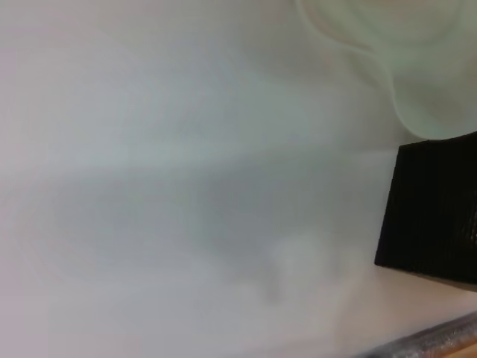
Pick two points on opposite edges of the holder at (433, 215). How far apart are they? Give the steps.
Real size: about 7.2 cm
Edges: (425, 141), (425, 278)
Size in the image = 278 - 141 = 137 px
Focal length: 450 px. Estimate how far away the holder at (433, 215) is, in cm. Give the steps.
Distance from the camera = focal length * real size / size in the image = 450 * 7.2 / 137 = 23.6 cm
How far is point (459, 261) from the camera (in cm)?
20.0
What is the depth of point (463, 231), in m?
0.202
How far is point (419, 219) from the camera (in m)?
0.229
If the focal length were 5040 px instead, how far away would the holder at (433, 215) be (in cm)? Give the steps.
Distance from the camera = focal length * real size / size in the image = 5040 * 7.2 / 137 = 264.9 cm
